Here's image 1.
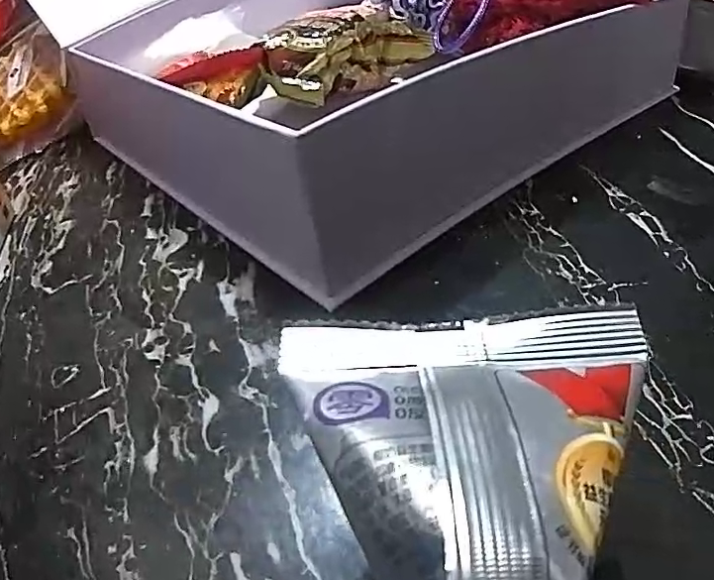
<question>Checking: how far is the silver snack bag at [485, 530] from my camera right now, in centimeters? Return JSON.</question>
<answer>{"value_cm": 7.2}</answer>
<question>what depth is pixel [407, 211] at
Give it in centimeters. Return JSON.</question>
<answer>{"value_cm": 19.0}</answer>
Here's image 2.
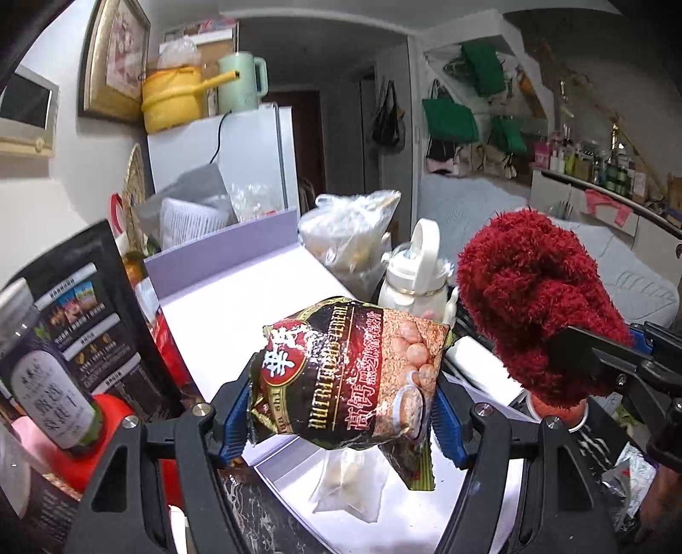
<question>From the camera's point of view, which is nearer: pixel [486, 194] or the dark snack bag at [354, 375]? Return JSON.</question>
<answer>{"value": "dark snack bag at [354, 375]"}</answer>
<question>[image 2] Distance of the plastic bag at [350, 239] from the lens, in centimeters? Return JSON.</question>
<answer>{"value_cm": 38.6}</answer>
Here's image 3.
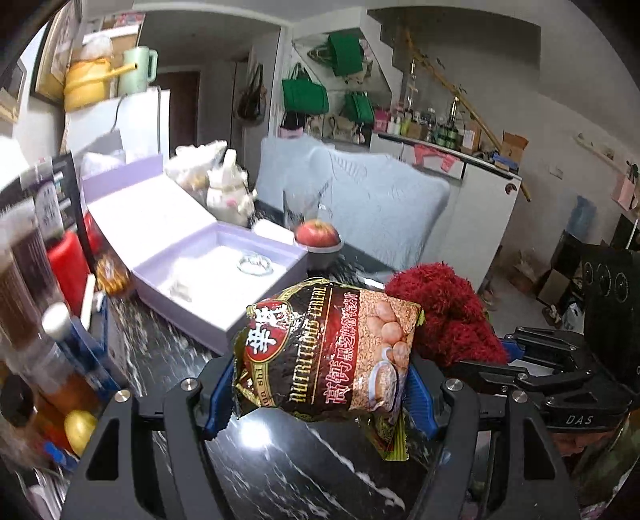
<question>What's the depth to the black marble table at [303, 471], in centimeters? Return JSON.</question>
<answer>{"value_cm": 18.2}</answer>
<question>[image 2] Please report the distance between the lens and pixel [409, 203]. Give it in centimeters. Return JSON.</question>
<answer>{"value_cm": 204.8}</answer>
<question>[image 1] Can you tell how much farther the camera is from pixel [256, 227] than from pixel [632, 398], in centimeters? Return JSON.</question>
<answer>{"value_cm": 10.3}</answer>
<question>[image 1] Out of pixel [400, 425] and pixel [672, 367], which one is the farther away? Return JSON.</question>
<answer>{"value": "pixel [672, 367]"}</answer>
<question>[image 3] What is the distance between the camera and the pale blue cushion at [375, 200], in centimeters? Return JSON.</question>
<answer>{"value_cm": 66.4}</answer>
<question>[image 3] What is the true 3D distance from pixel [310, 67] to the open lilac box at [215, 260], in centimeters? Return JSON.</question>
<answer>{"value_cm": 229.4}</answer>
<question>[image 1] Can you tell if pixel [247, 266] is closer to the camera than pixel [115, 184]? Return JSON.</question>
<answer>{"value": true}</answer>
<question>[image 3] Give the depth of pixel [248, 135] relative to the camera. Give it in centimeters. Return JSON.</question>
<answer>{"value_cm": 227.8}</answer>
